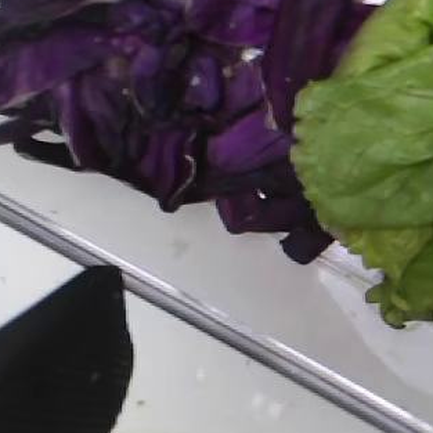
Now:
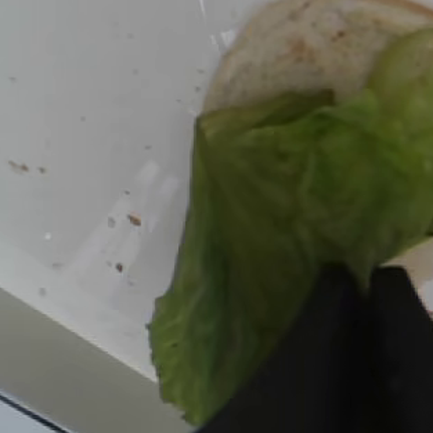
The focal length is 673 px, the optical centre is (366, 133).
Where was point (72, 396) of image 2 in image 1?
out of view
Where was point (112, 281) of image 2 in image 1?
out of view
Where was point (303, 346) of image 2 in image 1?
on the gripper
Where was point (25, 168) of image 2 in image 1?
out of view
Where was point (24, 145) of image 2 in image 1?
out of view
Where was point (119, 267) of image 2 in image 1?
out of view
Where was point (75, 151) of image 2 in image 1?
out of view
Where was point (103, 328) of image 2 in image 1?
out of view
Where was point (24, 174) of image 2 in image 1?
out of view
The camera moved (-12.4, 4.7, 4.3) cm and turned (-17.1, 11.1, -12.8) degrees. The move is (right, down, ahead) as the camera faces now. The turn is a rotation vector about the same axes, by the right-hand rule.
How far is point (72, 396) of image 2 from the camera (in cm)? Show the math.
Same point in image 1: out of view, so can't triangulate
Depth ≈ 20.3 cm
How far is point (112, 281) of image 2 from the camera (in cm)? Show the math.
Same point in image 1: out of view, so can't triangulate
Depth ≈ 20.4 cm
